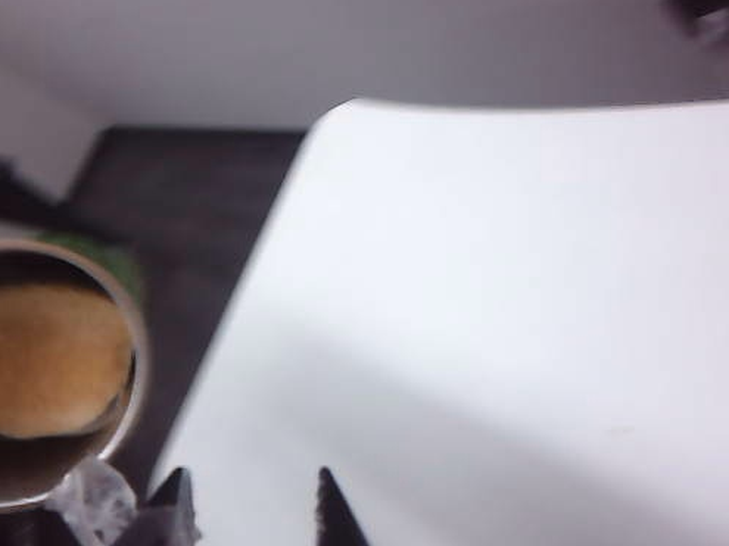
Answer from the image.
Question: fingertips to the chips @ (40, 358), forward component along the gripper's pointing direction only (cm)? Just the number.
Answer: 7.6

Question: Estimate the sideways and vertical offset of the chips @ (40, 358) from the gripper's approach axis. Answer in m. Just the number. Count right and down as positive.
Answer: -0.069, 0.051

